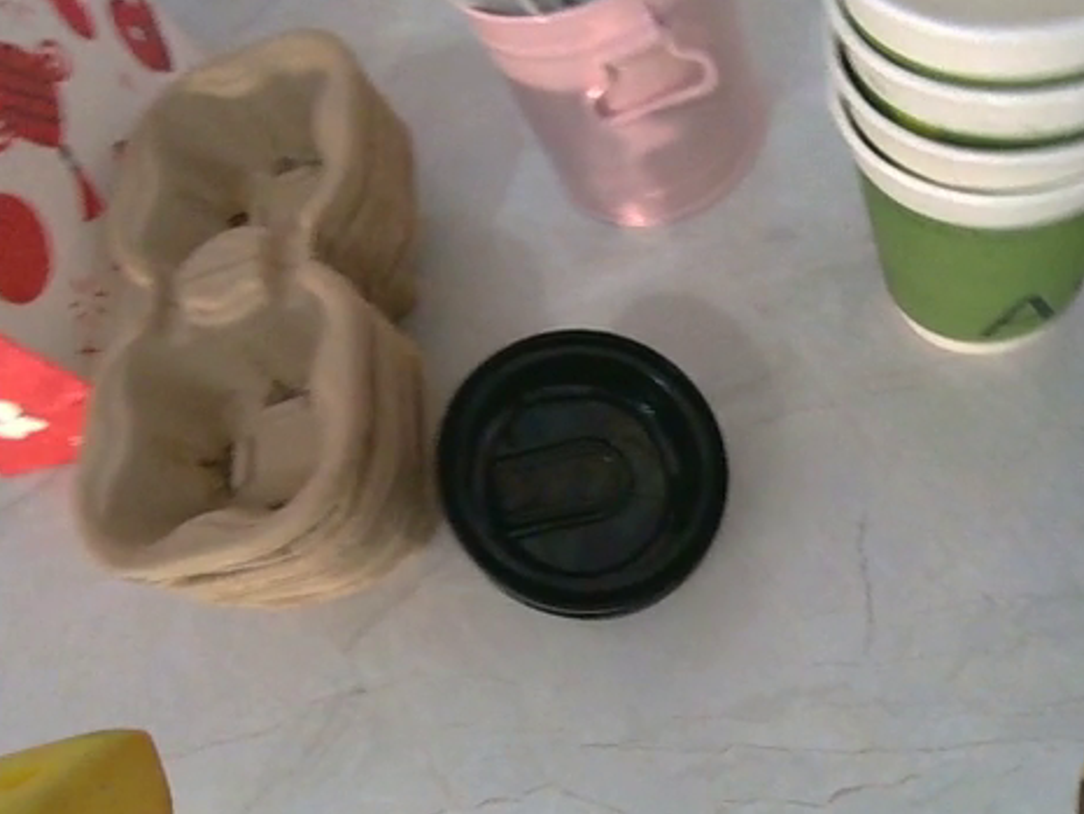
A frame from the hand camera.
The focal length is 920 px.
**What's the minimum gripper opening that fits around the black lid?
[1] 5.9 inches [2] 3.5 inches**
2

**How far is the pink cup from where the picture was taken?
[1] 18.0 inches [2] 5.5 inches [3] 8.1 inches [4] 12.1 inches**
4

